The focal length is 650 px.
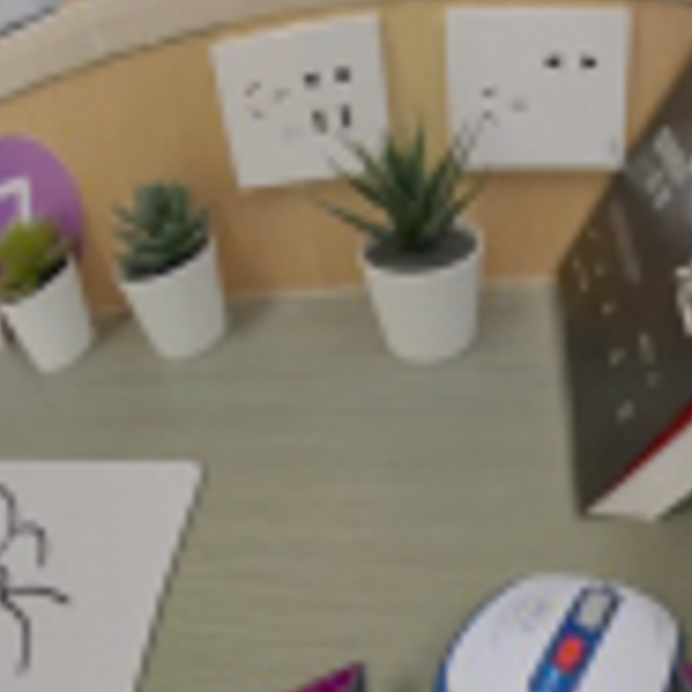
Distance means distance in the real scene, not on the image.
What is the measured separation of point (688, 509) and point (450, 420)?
11.5cm

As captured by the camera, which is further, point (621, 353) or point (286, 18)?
point (286, 18)

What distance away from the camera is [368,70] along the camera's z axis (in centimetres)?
31.0

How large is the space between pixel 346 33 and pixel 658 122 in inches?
6.35

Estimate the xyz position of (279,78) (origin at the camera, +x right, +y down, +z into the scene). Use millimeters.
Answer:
(-41, -139, 321)

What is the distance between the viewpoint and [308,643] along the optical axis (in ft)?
0.722

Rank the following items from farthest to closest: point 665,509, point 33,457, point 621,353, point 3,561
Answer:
point 33,457, point 3,561, point 621,353, point 665,509

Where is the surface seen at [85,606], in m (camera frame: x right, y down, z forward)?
(-0.120, 0.106, 0.251)

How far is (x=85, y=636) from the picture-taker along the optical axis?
23.9 centimetres

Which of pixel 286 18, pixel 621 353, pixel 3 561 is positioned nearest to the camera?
pixel 621 353

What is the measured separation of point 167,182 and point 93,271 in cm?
9.4

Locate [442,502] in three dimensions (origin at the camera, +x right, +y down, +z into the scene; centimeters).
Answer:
(3.9, 6.4, 25.9)

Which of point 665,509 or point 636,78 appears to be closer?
point 665,509

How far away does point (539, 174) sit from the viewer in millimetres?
332

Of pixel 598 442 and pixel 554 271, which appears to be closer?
pixel 598 442

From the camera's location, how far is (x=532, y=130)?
0.312m

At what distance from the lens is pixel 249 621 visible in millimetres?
233

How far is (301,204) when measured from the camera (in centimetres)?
37.2

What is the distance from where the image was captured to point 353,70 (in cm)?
31.1

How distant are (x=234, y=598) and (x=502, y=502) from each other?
0.116 metres

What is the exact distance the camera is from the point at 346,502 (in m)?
0.271

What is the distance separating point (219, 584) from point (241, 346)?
0.161m

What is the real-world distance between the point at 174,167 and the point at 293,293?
0.110 m
